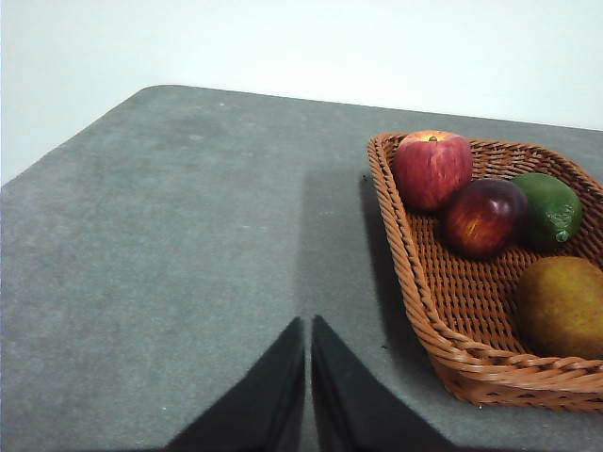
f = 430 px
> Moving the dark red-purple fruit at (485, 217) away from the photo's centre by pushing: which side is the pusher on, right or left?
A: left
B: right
A: left
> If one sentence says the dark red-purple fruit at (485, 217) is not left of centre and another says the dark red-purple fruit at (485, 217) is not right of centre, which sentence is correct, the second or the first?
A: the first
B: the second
A: the first
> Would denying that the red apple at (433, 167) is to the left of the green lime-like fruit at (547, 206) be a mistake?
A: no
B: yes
B: yes
